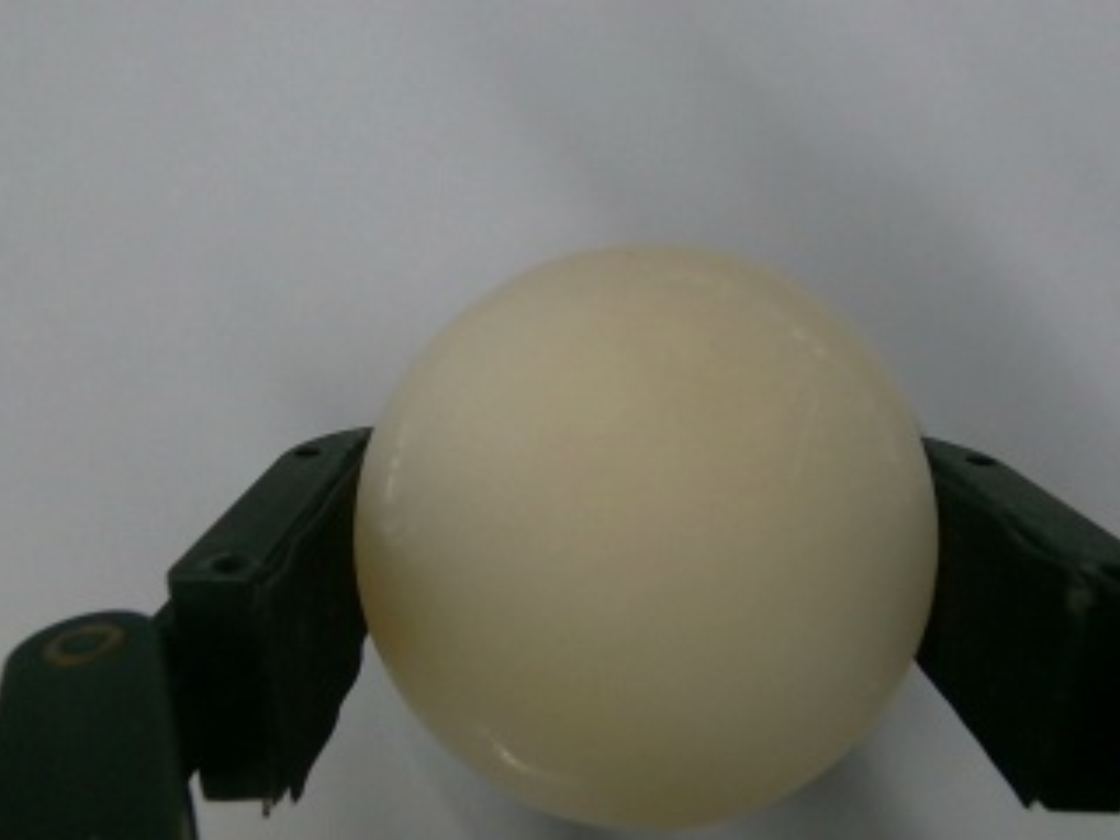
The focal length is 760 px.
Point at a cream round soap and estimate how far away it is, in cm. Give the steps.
Location: (645, 519)
Edges: (358, 539), (936, 539)
Apparent size = 936 − 358 = 578 px
True size ≈ 6.1 cm
Depth = focal length × true size / apparent size = 760 × 6.1 / 578 = 8.0 cm
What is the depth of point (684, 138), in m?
0.124
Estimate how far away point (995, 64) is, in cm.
12.2
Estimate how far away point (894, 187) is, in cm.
12.1
